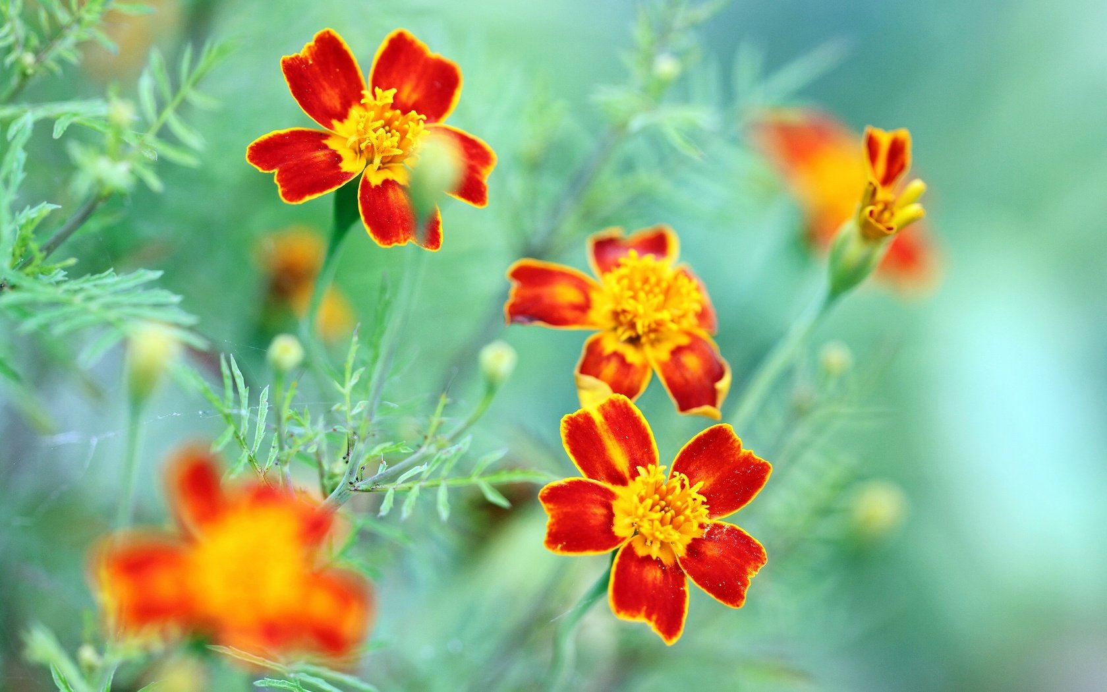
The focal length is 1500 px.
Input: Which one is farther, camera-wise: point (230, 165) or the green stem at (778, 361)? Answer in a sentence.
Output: Point (230, 165) sits farther back.
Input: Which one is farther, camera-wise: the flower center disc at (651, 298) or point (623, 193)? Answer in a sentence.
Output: Point (623, 193) sits farther back.
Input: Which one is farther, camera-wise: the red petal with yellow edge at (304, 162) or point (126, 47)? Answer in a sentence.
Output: Point (126, 47) sits farther back.
